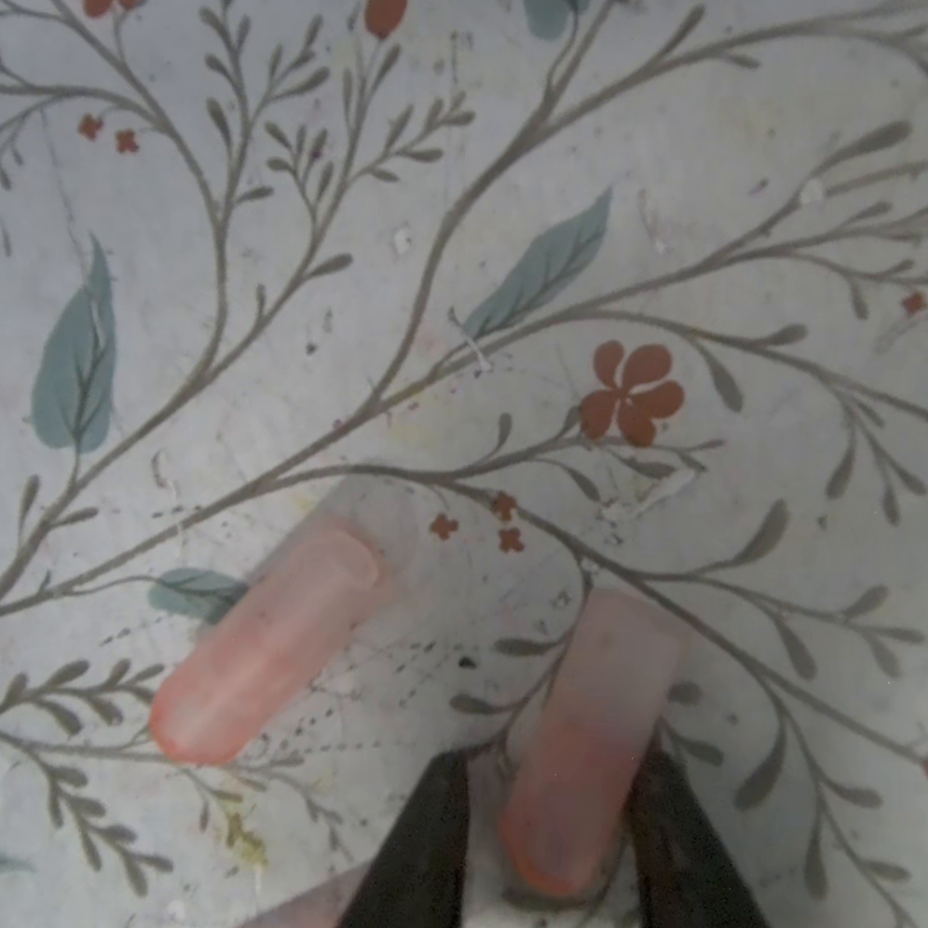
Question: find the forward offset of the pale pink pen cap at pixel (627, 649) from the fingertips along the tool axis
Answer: ~1.0 centimeters

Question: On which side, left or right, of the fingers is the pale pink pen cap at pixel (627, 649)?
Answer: right

